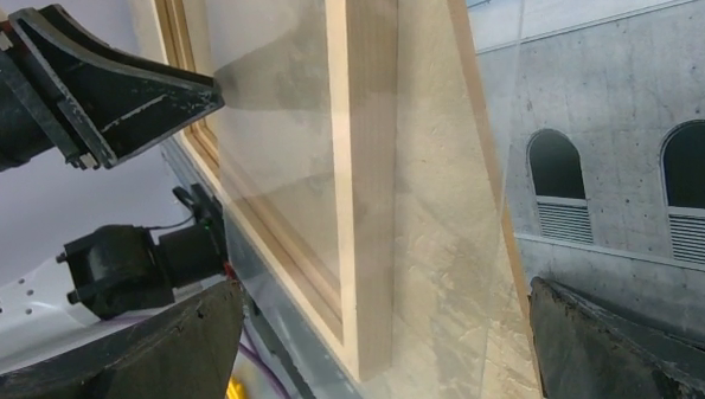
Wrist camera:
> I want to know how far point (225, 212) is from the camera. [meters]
roughly 0.504 meters
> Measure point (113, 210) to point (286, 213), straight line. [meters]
roughly 0.568 meters
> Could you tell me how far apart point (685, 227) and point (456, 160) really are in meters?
roughly 0.080 meters
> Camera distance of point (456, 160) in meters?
roughly 0.171 meters
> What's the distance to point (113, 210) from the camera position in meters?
roughly 0.823 meters
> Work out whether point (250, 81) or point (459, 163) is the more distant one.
point (250, 81)
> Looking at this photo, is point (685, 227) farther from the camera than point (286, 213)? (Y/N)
N
